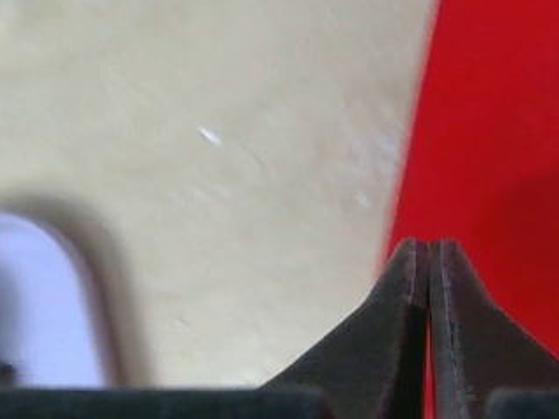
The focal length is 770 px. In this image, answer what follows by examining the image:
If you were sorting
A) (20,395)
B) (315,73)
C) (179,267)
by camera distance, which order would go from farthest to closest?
(179,267) → (315,73) → (20,395)

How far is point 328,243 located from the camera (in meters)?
0.253

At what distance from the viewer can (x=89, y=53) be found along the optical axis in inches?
11.30

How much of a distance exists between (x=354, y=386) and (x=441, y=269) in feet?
0.151

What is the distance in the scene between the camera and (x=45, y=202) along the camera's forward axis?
296 millimetres

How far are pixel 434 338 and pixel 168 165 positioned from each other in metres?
0.190

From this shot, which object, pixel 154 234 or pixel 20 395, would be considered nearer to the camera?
pixel 20 395

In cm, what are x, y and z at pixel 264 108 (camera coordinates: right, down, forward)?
(-0.4, -3.4, 26.1)

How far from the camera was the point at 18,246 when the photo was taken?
295 mm

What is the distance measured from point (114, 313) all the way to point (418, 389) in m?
0.213

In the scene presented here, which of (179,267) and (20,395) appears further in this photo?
(179,267)

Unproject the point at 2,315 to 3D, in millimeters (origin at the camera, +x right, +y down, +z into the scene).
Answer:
(-96, 37, 299)

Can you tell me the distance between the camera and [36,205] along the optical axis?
298mm

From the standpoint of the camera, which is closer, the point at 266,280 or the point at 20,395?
the point at 20,395

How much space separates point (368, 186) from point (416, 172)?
0.075m

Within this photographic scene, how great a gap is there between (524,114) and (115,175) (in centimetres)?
16.3

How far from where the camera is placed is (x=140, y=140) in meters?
0.280

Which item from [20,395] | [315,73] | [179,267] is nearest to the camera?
[20,395]

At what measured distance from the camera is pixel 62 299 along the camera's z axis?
288 mm

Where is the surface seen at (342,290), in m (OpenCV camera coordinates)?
(0.021, 0.026, 0.252)

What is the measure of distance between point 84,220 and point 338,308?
0.098 meters

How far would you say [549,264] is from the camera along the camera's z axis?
0.162 metres

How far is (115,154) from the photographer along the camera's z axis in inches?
11.17
